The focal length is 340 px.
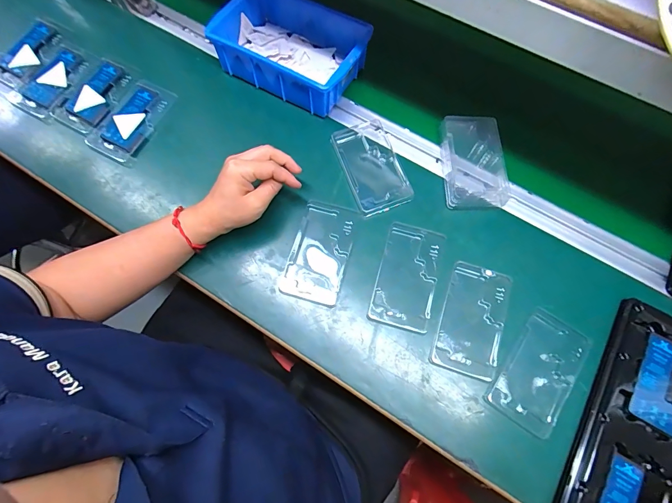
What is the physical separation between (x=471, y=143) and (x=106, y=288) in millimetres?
495

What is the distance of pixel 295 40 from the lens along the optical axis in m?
0.527

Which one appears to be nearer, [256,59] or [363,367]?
[363,367]

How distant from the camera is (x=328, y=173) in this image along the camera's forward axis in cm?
46.6

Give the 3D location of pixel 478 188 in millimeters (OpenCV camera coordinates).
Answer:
(187, -83, 450)

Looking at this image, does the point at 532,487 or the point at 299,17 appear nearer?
the point at 532,487

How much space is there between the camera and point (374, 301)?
413 millimetres

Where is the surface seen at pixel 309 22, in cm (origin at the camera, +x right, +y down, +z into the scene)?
(-4.0, -35.4, 53.0)

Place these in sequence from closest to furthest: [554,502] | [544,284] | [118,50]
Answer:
[554,502]
[544,284]
[118,50]

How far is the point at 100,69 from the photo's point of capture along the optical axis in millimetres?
515

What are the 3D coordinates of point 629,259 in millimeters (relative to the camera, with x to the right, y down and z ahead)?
(370, 10, 431)

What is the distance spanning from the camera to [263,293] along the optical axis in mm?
421

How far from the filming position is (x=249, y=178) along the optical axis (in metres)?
0.382

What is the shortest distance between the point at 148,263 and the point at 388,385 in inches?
12.06

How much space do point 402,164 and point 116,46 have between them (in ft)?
1.666

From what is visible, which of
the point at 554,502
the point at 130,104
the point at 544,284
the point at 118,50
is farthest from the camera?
the point at 118,50

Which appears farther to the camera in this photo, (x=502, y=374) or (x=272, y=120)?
(x=272, y=120)

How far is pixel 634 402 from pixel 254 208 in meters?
0.462

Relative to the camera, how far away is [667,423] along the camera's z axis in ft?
1.173

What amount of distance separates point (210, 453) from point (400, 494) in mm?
905

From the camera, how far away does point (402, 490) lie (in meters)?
0.930

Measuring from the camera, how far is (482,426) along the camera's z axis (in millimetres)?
375

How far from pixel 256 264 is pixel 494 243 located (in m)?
0.300
